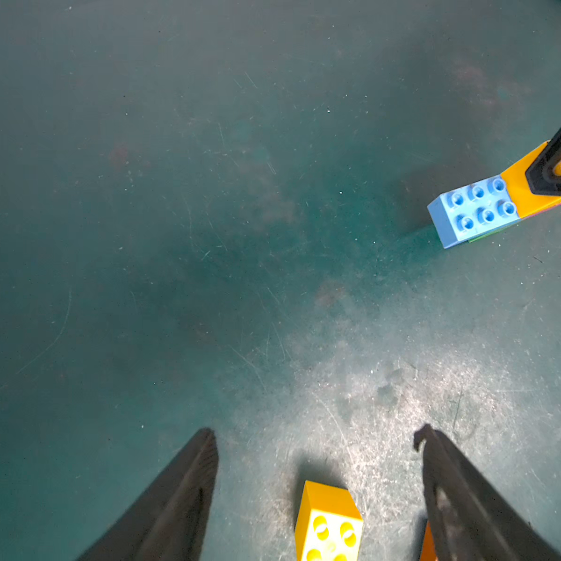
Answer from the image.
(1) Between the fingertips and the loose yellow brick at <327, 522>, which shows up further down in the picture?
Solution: the loose yellow brick at <327, 522>
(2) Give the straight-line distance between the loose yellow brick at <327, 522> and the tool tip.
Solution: 11.4 cm
